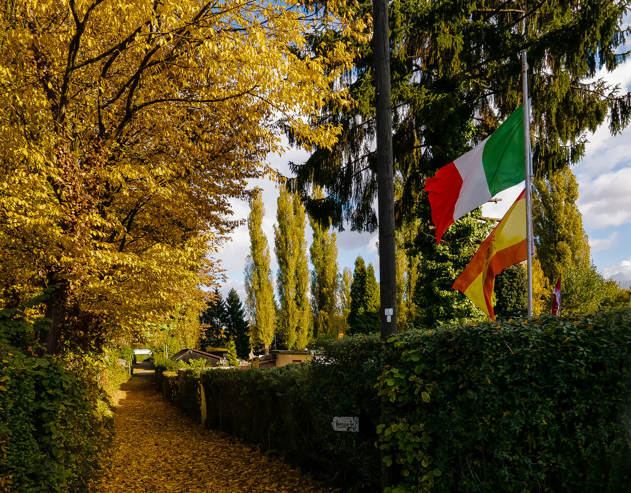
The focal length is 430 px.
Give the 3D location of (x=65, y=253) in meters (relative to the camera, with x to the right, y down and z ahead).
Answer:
(-3.86, 0.11, 6.71)

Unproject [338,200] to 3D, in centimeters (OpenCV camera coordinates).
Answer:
(74, -148, 1387)

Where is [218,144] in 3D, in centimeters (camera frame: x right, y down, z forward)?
(-206, -218, 921)

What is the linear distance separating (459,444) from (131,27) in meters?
6.91

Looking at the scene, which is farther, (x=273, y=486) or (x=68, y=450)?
(x=273, y=486)

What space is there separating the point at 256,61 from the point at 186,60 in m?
2.24

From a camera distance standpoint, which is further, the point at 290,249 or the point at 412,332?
the point at 290,249

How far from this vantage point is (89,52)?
328 inches

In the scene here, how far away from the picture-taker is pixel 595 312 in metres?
3.53

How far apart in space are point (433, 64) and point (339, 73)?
18.7ft

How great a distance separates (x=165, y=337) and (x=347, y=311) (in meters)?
16.9

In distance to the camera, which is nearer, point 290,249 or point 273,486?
point 273,486

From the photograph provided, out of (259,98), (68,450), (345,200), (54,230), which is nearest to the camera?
(68,450)

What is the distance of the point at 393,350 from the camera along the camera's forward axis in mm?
4773

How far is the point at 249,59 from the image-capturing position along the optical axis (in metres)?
6.09

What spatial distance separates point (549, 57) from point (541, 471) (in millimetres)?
9725

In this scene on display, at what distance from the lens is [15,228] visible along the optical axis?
6543 mm

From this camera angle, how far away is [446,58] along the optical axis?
35.2ft

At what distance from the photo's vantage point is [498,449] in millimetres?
3613

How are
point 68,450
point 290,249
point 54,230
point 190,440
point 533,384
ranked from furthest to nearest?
point 290,249, point 190,440, point 54,230, point 68,450, point 533,384

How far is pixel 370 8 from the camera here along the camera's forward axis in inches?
462

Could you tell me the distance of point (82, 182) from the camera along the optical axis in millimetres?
6910

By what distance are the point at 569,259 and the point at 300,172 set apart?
958 inches
